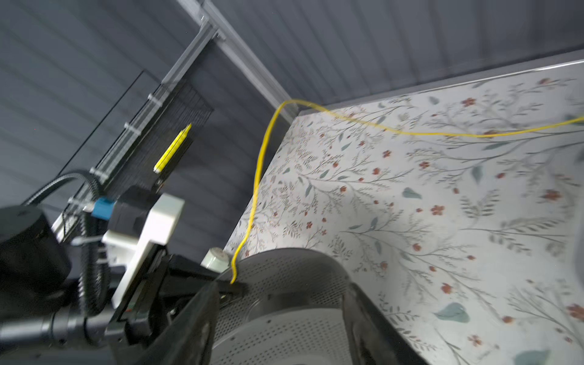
| pixel x=512, y=48 depth from viewpoint | 0.337 m |
| depth reading for pixel x=204, y=83 | 0.620 m |
| pixel x=350, y=170 observed depth | 0.456 m |
| pixel x=403, y=254 range from camera | 0.305 m |
| pixel x=396, y=125 z-depth | 0.429 m |
| line length pixel x=512, y=48 to pixel x=523, y=104 | 0.115 m |
| proximity winner pixel x=523, y=104 vs pixel x=98, y=158 | Pixel x=523, y=104 |
| pixel x=350, y=170 to pixel x=204, y=83 straight line | 0.490 m |
